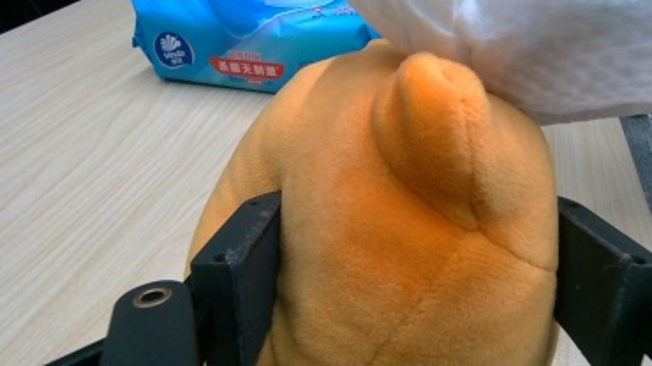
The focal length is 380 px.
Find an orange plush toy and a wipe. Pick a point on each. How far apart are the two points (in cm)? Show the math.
Orange plush toy: at (406, 161), depth ≈ 6.8 cm
Wipe: at (571, 46), depth ≈ 6.7 cm
Offset in the image plane ≈ 3.5 cm
Depth offset = 6.8 - 6.7 = 0.1 cm
Distance = √(offset in the image plane² + depth offset²) = √(3.5² + 0.1²) = 3.5 cm
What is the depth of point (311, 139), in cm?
8.2
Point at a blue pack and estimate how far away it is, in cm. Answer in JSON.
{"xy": [231, 34], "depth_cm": 27.7}
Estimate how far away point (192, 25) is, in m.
0.280
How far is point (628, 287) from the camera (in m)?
0.066
